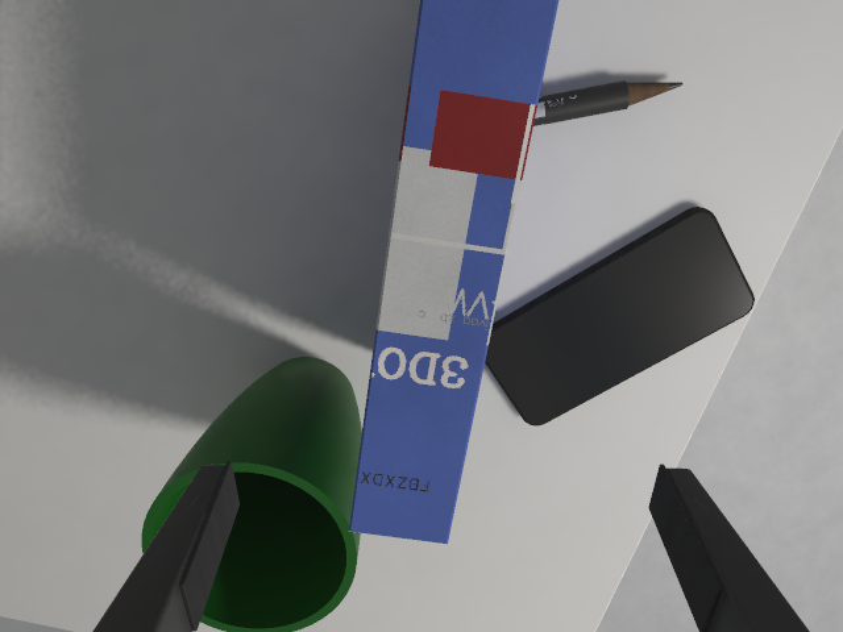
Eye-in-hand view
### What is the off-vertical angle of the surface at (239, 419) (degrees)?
3 deg

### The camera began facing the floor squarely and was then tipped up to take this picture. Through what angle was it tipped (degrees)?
20 deg

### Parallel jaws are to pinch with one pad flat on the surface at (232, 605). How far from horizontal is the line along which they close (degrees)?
1 deg

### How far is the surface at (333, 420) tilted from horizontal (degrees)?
85 deg

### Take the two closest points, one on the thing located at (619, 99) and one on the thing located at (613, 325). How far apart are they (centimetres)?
6.5cm

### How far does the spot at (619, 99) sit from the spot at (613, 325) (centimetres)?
12.6cm

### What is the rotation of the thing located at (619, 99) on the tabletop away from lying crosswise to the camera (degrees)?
11 deg

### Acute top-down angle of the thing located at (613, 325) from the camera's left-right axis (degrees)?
33 deg

